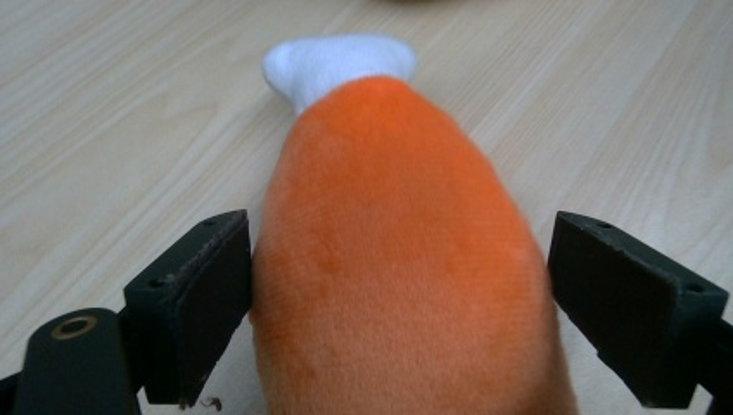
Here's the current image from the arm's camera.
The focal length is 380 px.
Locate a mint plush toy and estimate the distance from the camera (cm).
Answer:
No mint plush toy in view, so I can't say.
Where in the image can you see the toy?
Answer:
[398, 242]
